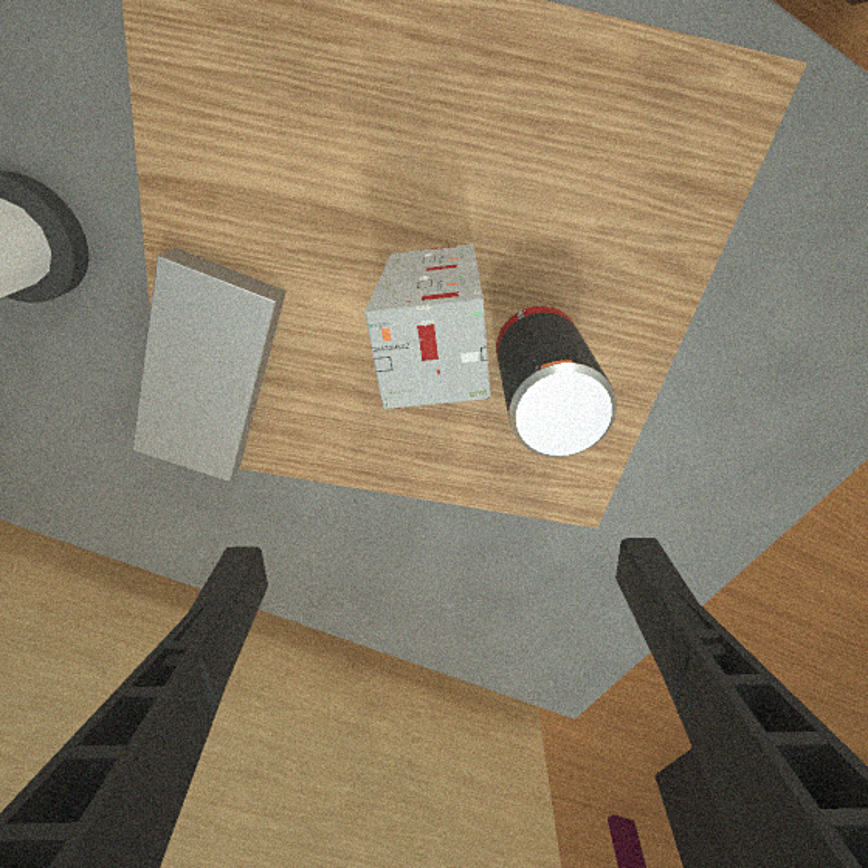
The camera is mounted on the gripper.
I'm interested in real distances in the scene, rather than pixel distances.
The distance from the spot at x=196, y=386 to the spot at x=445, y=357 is 242 millimetres.
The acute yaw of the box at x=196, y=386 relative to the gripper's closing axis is 67°.
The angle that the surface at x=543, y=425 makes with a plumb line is 90°.
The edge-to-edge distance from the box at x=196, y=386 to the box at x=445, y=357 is 86 millimetres.
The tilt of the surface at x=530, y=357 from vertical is 0°.
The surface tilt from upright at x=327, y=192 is 90°.
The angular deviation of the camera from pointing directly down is 31°.
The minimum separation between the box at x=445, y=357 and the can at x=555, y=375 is 18 millimetres.
